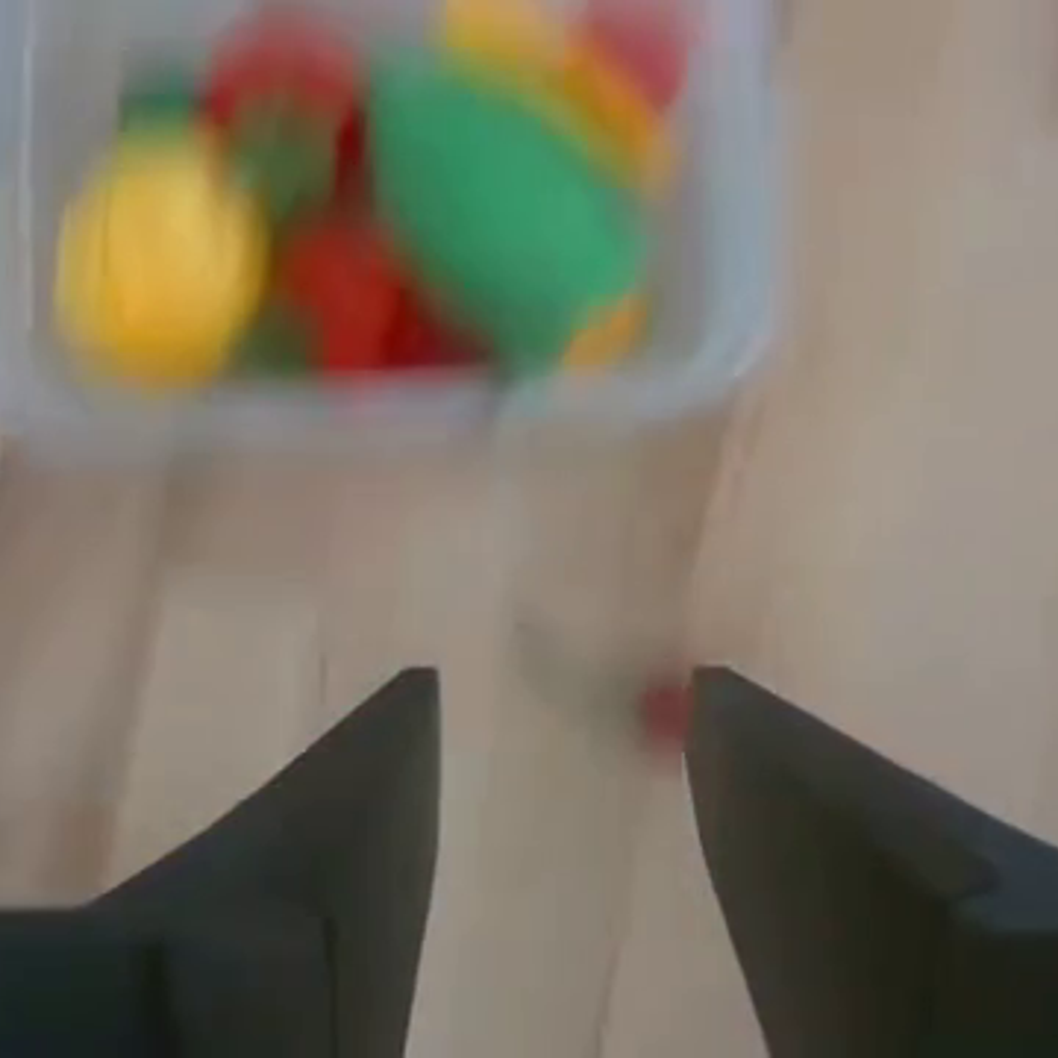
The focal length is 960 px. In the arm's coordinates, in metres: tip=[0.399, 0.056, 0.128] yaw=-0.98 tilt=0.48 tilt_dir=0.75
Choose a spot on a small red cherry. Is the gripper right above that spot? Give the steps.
Small red cherry: at (662, 709)
Going straight down, the gripper lands at: (571, 665)
Gap right in the image ≈ 0.023 m
Gap up in the image ≈ -0.011 m
Image right, in the arm's axes = (cos(yaw), sin(yaw)) = (cos(-0.98), sin(-0.98)) = (0.557, -0.830)
Image up, in the arm's axes = (-sin(yaw), cos(yaw)) = (0.830, 0.557)
Move = gap right × image right + gap up × image up = 0.023 × (0.557, -0.830) + (-0.011) × (0.830, 0.557) = (0.004, -0.025) m
Goal = tip + move = (0.399, 0.056) + (0.004, -0.025) = (0.403, 0.031) m
Length of the move = √(0.004² + (-0.025)²) = 0.025 m
Lined up (within 0.02 m)? 0.025 ≥ 0.02, so no
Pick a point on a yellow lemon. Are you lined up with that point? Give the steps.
Yellow lemon: at (157, 257)
Going straight down, the gripper lands at: (571, 665)
Gap right in the image ≈ -0.086 m
Gap up in the image ≈ 0.087 m
Image right, in the arm's axes = (cos(yaw), sin(yaw)) = (cos(-0.98), sin(-0.98)) = (0.557, -0.830)
Image up, in the arm's axes = (-sin(yaw), cos(yaw)) = (0.830, 0.557)
Move = gap right × image right + gap up × image up = -0.086 × (0.557, -0.830) + 0.087 × (0.830, 0.557) = (0.024, 0.120) m
Goal = tip + move = (0.399, 0.056) + (0.024, 0.120) = (0.423, 0.176) m
Length of the move = √(0.024² + 0.120²) = 0.122 m
Lined up (within 0.02 m)? 0.122 ≥ 0.02, so no
